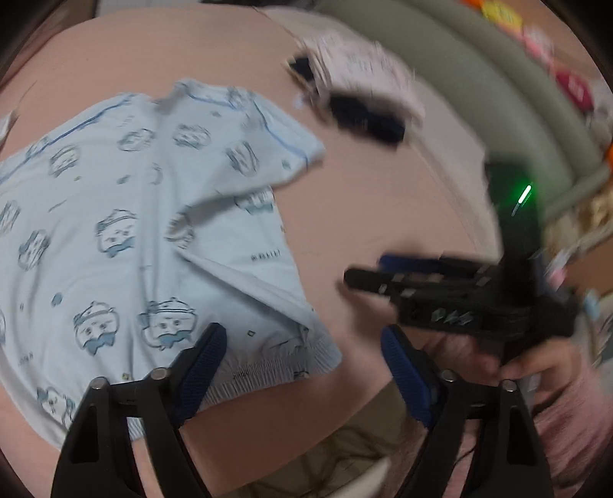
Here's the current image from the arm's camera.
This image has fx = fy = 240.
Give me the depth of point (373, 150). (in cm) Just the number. 33.4
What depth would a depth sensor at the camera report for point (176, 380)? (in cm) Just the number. 6.8
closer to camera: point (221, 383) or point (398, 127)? point (221, 383)
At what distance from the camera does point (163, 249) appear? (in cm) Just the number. 15.9
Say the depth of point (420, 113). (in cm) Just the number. 31.0
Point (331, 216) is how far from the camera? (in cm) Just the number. 26.0
